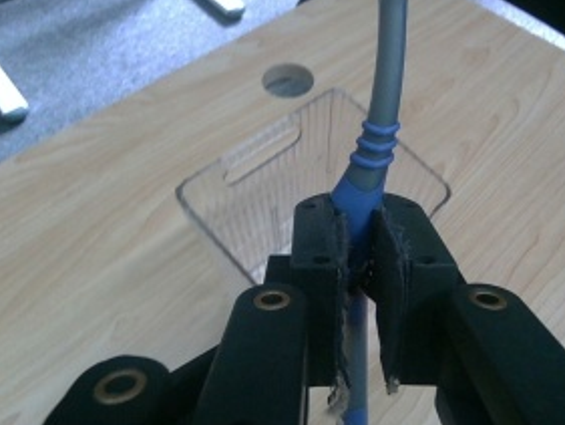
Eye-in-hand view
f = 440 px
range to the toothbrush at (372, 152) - 9.4 cm
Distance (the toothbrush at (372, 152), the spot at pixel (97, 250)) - 28.5 cm
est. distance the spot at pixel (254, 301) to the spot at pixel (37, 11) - 181.3 cm
